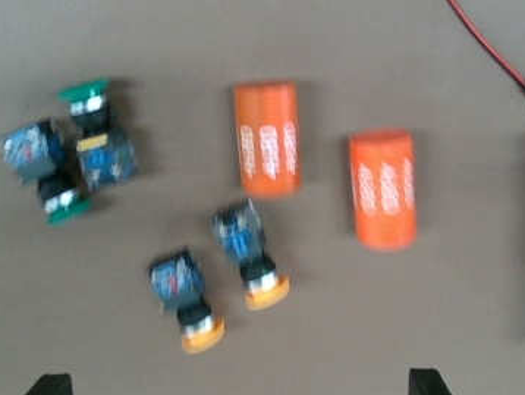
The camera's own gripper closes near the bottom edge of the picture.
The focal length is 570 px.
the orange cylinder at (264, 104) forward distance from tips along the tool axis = 25.0 centimetres.
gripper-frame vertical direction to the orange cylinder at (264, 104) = Up.
